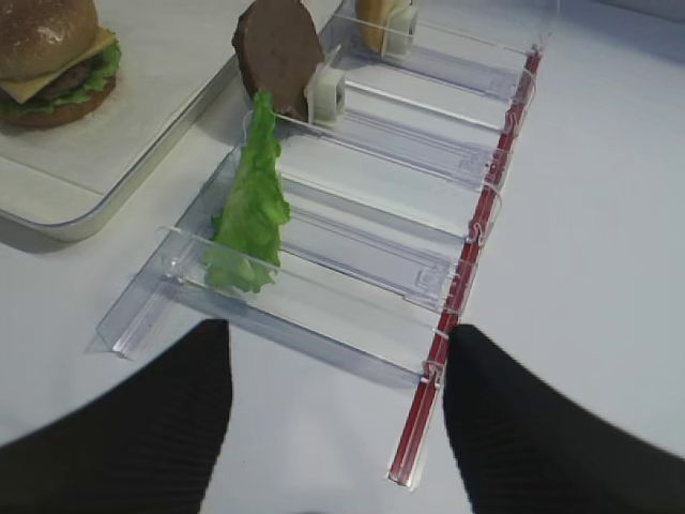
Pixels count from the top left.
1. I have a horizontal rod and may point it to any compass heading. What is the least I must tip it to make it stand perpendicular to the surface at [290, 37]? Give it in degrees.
approximately 30 deg
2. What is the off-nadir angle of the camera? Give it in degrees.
approximately 34 deg
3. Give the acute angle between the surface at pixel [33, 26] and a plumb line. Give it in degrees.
approximately 64 deg
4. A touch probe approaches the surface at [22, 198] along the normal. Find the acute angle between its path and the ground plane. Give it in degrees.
approximately 89 deg
